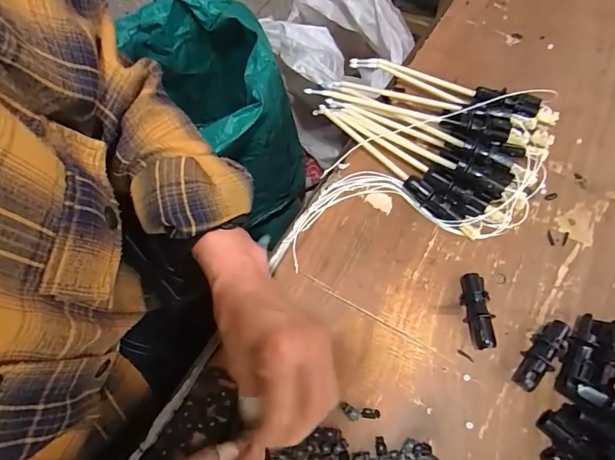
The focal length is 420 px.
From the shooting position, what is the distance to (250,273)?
301mm

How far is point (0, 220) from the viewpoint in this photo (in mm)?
207

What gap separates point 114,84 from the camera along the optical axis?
0.963 feet

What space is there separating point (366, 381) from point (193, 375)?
5.99 inches

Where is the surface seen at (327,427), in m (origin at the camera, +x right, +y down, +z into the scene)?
(0.017, 0.169, 0.363)

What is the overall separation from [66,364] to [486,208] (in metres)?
0.372

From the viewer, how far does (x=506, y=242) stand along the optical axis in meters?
0.420

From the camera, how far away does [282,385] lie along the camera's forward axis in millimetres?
258

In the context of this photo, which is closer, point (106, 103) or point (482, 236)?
point (106, 103)

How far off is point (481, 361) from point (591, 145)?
0.865 feet

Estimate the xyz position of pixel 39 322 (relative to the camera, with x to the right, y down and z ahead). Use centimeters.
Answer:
(-14.4, 5.0, 22.8)

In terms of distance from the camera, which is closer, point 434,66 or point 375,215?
point 375,215

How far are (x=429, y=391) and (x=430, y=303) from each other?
7.8cm

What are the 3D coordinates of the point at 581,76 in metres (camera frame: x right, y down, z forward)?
(0.312, -0.176, 0.484)

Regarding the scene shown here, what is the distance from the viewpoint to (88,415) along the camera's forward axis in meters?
0.297

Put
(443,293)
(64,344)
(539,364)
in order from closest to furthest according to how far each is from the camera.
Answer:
(64,344) < (539,364) < (443,293)

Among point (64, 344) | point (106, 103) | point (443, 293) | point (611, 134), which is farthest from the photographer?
point (611, 134)

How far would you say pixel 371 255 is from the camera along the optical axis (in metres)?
0.417

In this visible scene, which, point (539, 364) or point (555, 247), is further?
point (555, 247)

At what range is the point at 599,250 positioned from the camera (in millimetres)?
414

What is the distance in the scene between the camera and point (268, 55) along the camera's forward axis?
0.643 metres

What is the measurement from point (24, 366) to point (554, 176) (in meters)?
0.479

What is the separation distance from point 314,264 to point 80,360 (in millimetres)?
215
